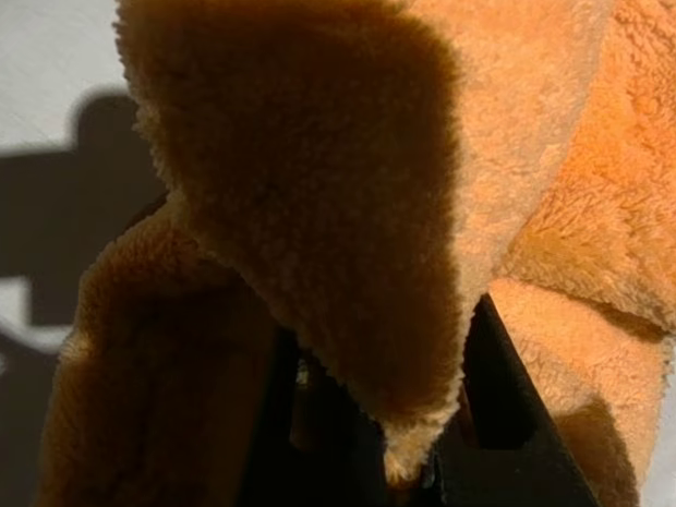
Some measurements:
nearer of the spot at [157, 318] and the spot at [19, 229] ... the spot at [157, 318]
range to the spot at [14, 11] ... 20.4 cm
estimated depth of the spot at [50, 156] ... 21.5 cm
